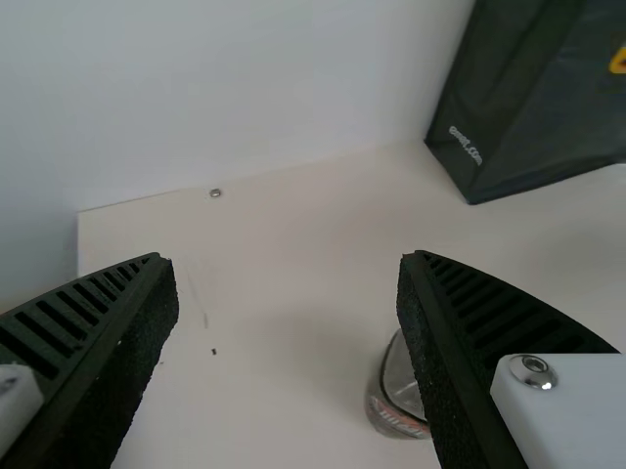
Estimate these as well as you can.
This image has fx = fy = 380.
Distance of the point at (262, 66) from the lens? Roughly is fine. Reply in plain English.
The camera sees the point at (262, 66) at a depth of 40 centimetres.
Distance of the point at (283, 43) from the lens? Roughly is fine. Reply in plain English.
The camera sees the point at (283, 43) at a depth of 38 centimetres.
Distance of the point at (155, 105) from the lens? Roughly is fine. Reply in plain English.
The camera sees the point at (155, 105) at a depth of 39 centimetres.
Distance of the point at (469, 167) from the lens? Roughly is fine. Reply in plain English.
The camera sees the point at (469, 167) at a depth of 49 centimetres.
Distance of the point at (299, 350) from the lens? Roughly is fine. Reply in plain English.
The camera sees the point at (299, 350) at a depth of 39 centimetres.
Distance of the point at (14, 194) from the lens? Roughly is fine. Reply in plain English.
The camera sees the point at (14, 194) at a depth of 42 centimetres.
